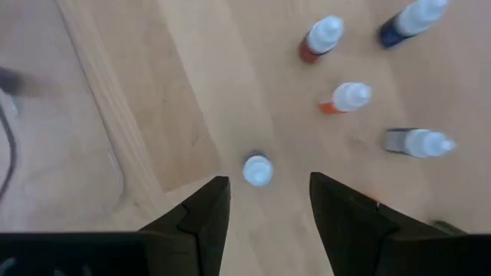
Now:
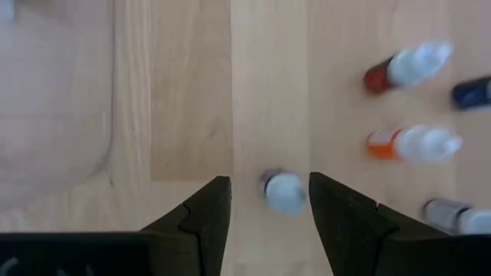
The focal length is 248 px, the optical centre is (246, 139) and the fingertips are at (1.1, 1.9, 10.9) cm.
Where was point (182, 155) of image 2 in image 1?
[179, 164]
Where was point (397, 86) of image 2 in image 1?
[321, 54]
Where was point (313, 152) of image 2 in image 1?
[277, 128]
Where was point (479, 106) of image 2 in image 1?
[401, 42]
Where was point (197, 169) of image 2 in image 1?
[193, 170]
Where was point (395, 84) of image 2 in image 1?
[319, 54]
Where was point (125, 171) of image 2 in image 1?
[142, 191]
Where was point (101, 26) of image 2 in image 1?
[80, 86]
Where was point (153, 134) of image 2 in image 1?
[150, 156]
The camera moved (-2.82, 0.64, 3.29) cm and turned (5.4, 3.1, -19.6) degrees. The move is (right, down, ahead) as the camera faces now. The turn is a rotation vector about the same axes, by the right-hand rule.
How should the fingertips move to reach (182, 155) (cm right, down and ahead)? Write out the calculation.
Match in image 1: (179, 164)
Lens distortion: small
Corrected for the turn = (179, 164) rotated by (-5.4, -3.1, 19.6) degrees = (155, 161)
Parallax in x = 155 − 182 = -27 px
Pixels from centre = 155 − 246 = -91 px
Depth = (focal length × move right − pixels from centre × move ahead) / parallax = (248 × (-2.82) − (-91) × 3.29) / (-27) = (-699.36 − (-299.39)) / (-27) = -399.97 / (-27) = 14.8 cm
Right of the camera = (x − centre x) × depth / focal length = (182 − 246) × 14.8 / 248 = -3.8 cm
Down from the camera = (y − centre y) × depth / focal length = (155 − 139) × 14.8 / 248 = 1.0 cm
Offset = (right, down, depth) − fingertips = (-3.8, 1.0, 14.8) − (1.1, 1.9, 10.9) = (-4.9, -0.9, 3.9) cm
Is that point where the fingertips would close? no
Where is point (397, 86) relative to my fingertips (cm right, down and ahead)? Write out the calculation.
Match in image 1: (321, 54)
Lens distortion: small
Corrected for the turn = (321, 54) rotated by (-5.4, -3.1, 19.6) degrees = (325, 106)
Parallax in x = 325 − 397 = -72 px
Pixels from centre = 325 − 246 = 79 px
Depth = (focal length × move right − pixels from centre × move ahead) / parallax = (248 × (-2.82) − 79 × 3.29) / (-72) = (-699.36 − 259.91) / (-72) = -959.27 / (-72) = 13.3 cm
Right of the camera = (x − centre x) × depth / focal length = (397 − 246) × 13.3 / 248 = 8.1 cm
Down from the camera = (y − centre y) × depth / focal length = (86 − 139) × 13.3 / 248 = -2.8 cm
Offset = (right, down, depth) − fingertips = (8.1, -2.8, 13.3) − (1.1, 1.9, 10.9) = (7.0, -4.7, 2.4) cm
Is that point where the fingertips would close? no
